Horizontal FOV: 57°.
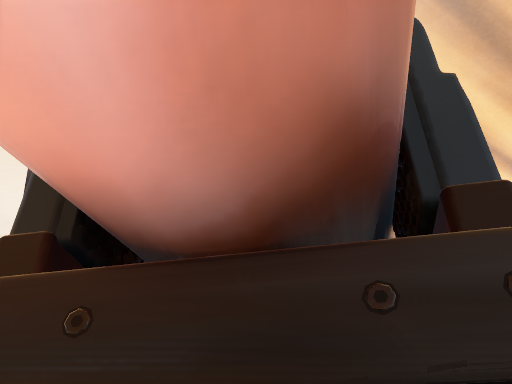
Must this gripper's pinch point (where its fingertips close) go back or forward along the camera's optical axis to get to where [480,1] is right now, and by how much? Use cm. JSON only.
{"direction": "forward", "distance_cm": 20.5}

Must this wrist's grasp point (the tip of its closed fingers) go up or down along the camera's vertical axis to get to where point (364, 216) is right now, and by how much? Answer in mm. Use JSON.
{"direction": "down", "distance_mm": 30}

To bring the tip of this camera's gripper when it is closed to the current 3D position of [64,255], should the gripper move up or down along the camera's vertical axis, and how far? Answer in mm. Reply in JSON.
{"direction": "down", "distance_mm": 38}

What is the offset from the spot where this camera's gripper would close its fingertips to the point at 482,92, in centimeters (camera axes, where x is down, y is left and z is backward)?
(-6.0, -19.4, -27.3)

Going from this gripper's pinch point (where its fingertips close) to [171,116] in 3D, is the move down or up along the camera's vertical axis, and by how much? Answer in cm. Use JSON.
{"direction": "down", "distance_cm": 1.8}

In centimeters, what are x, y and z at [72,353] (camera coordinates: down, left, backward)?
(2.3, 2.6, -6.6)

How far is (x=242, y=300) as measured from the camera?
0.066 metres

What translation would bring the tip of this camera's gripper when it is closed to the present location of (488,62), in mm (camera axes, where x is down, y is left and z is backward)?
(-78, -186, -248)

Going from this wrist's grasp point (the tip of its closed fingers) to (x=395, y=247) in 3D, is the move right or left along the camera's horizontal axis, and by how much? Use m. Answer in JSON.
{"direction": "right", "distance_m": 0.020}

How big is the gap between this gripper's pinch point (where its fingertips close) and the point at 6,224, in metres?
2.165

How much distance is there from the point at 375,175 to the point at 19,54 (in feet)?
0.175

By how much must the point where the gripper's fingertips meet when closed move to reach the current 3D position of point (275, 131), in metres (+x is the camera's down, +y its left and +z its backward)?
(0.019, -0.002, 0.077)

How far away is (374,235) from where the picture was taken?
92 mm

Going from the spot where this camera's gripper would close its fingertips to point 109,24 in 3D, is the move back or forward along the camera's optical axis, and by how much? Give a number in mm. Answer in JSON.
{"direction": "back", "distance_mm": 93}

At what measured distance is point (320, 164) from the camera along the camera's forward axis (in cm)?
6.0

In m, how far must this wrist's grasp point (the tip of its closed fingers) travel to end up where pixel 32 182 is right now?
0.061

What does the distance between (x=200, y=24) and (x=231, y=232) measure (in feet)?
0.110

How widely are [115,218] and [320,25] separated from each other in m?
0.039

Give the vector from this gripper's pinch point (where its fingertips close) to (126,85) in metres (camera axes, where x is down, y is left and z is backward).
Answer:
(0.016, 0.011, 0.087)

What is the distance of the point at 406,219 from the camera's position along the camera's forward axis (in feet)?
0.309
